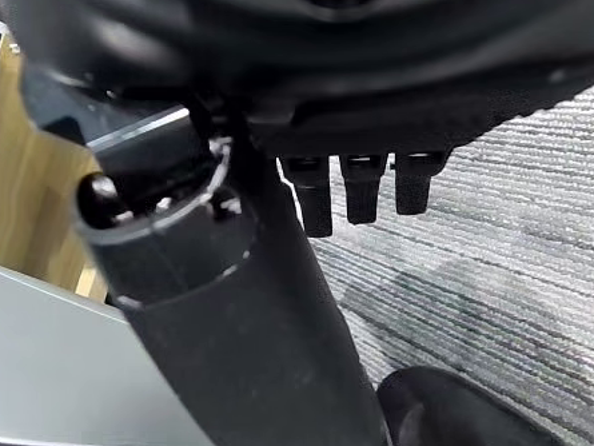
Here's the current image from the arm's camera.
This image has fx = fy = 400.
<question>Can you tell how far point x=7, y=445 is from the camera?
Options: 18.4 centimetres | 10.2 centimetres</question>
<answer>10.2 centimetres</answer>
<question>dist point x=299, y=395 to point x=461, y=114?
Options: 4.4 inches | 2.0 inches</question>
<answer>2.0 inches</answer>
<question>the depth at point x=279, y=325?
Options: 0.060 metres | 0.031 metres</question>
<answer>0.060 metres</answer>
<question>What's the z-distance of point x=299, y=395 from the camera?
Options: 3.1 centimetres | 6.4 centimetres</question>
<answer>6.4 centimetres</answer>
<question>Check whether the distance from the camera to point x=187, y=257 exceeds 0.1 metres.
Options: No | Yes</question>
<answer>No</answer>
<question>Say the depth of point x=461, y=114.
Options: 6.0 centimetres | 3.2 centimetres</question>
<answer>6.0 centimetres</answer>
